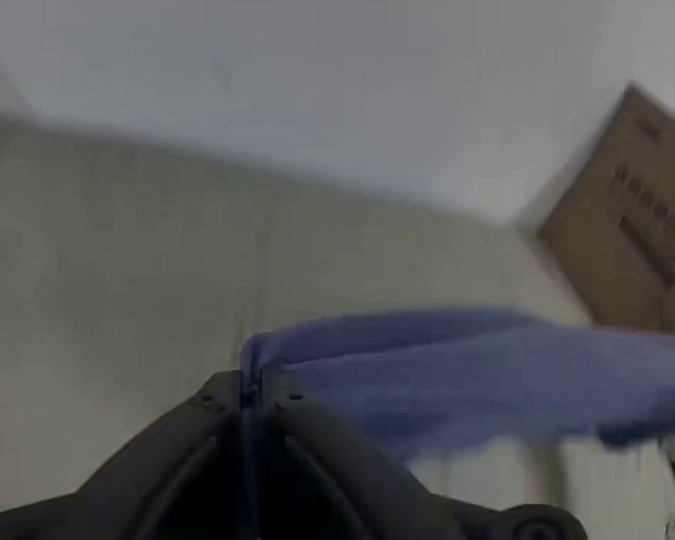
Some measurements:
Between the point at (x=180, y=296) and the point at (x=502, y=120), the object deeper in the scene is the point at (x=502, y=120).
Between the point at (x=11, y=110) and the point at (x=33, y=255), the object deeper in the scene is the point at (x=11, y=110).
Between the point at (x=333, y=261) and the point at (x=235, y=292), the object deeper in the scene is the point at (x=333, y=261).
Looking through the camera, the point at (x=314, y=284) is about 569 mm away.
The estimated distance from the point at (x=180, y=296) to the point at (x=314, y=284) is 191 mm.
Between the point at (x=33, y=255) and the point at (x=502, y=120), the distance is 891 mm.
